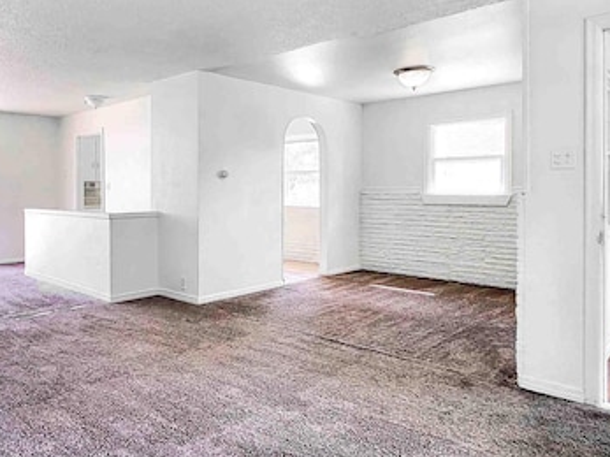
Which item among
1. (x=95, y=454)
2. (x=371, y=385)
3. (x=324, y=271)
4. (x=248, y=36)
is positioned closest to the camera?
(x=95, y=454)

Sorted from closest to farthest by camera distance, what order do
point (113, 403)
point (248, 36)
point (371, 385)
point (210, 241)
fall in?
point (113, 403)
point (371, 385)
point (248, 36)
point (210, 241)

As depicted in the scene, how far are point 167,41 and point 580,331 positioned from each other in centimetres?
373

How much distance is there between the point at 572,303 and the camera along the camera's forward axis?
359 centimetres

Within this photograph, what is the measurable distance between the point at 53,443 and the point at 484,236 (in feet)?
21.0

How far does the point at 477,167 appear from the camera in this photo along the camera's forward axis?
8012mm

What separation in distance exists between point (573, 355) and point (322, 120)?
5175 mm

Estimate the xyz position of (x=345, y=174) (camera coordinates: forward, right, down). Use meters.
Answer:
(8.60, 0.53, -0.73)

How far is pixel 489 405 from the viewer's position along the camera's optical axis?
340 centimetres

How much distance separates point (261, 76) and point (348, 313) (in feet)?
9.11

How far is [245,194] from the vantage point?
22.1 ft

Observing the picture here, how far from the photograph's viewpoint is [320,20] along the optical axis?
451cm

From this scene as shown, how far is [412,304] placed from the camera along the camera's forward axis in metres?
6.35

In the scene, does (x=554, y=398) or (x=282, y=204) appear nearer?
(x=554, y=398)

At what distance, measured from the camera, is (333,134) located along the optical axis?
8309 millimetres

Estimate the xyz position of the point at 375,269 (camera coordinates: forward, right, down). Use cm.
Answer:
(881, 99, 64)

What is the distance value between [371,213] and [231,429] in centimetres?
627

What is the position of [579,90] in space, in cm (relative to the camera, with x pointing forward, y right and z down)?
(358, 147, -73)

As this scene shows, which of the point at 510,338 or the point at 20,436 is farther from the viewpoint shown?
the point at 510,338

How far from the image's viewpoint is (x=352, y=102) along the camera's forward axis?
865 centimetres

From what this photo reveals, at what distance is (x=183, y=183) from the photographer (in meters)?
6.25

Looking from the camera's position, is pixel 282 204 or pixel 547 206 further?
pixel 282 204

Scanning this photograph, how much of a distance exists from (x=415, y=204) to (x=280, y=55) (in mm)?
3586
